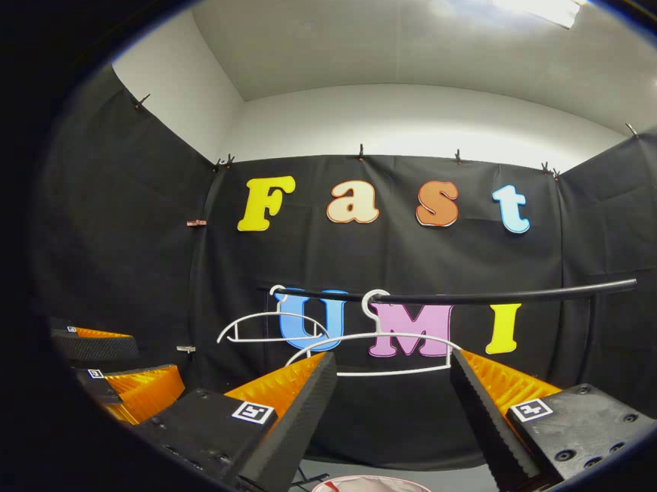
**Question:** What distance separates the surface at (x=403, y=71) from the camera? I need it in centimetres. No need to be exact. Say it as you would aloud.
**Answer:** one hundred sixty-six centimetres

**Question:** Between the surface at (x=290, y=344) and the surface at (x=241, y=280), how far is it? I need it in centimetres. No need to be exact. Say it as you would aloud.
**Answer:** thirty-eight centimetres

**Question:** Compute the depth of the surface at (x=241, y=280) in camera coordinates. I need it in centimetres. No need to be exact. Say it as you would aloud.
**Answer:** one hundred five centimetres

